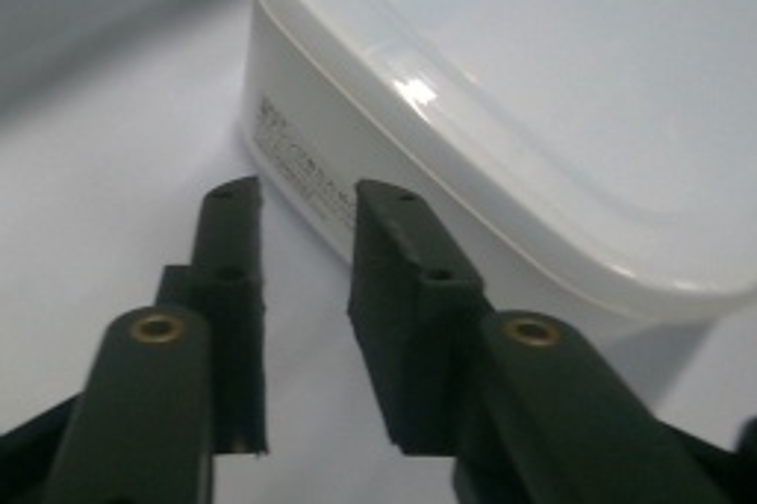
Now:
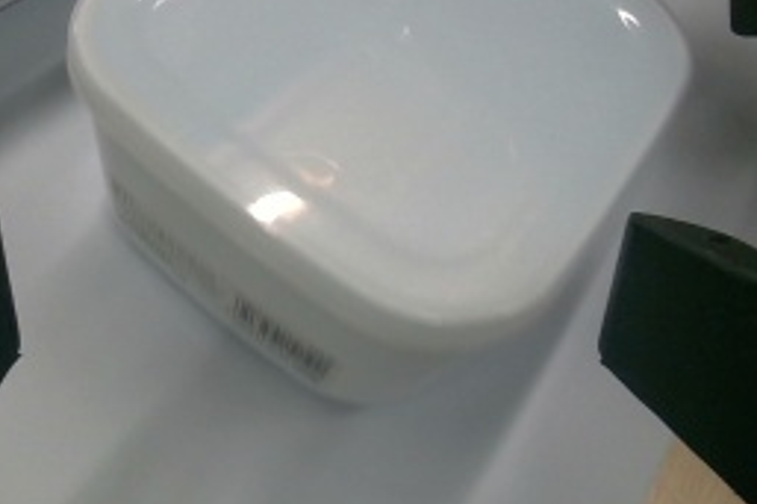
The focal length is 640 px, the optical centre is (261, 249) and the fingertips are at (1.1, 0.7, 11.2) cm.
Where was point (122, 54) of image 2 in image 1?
out of view
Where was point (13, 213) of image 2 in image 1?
[139, 130]
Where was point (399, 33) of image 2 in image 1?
out of view
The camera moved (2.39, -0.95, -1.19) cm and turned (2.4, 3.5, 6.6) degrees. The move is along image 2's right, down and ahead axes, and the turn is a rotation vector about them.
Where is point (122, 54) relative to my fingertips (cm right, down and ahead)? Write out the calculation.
In image 1: out of view, so can't triangulate
Depth by eye ≈ 12.6 cm
Right of the camera = (x - centre x) · depth / focal length = (122 - 261) · 12.6 / 640 = -2.7 cm
Down from the camera = (y - centre y) · depth / focal length = (54 - 249) · 12.6 / 640 = -3.8 cm
Offset = (right, down, depth) - fingertips = (-2.7, -3.8, 12.6) - (1.1, 0.7, 11.2) = (-3.8, -4.5, 1.4) cm
Between the fingers? no
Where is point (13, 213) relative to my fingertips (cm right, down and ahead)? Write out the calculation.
In image 1: (139, 130)
Lens distortion: small
Without the rotation = (139, 130) rotated by (-2.4, -3.5, -6.6) degrees = (87, 173)
Shift in x = 87 - 13 = 74 px
Pixels from centre = 87 - 261 = -174 px
Depth = (focal length · move right - pixels from centre · move ahead) / shift = (640 · 2.39 - (-174) · (-1.19)) / 74 = (1529.6 - 207.06) / 74 = 1322.54 / 74 = 17.9 cm
Right of the camera = (x - centre x) · depth / focal length = (13 - 261) · 17.9 / 640 = -6.9 cm
Down from the camera = (y - centre y) · depth / focal length = (213 - 249) · 17.9 / 640 = -1.0 cm
Offset = (right, down, depth) - fingertips = (-6.9, -1.0, 17.9) - (1.1, 0.7, 11.2) = (-8.0, -1.7, 6.7) cm
Between the fingers? no
